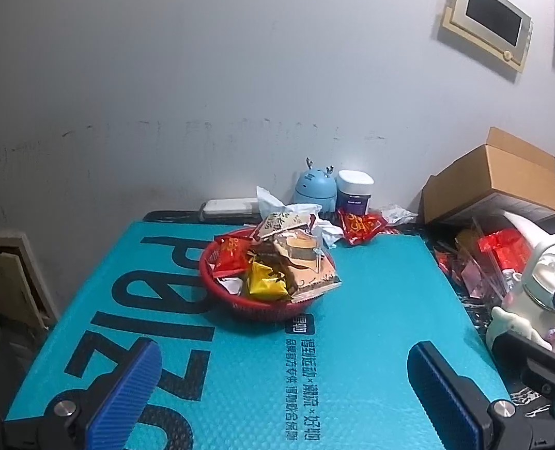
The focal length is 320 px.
### Camera distance of the surface at (x=532, y=344)? Give it in centimeters.
9.8cm or so.

### the surface at (x=473, y=347) or the surface at (x=415, y=288) nearer to camera
The surface at (x=473, y=347) is the nearer one.

### From this vantage point, how far off is the surface at (x=315, y=9)? Give it in centimeters.
Roughly 49.7cm from the viewpoint.

### For this image, determine the depth of the surface at (x=467, y=439). Give it in centimeters.
Its depth is about 6.0cm.

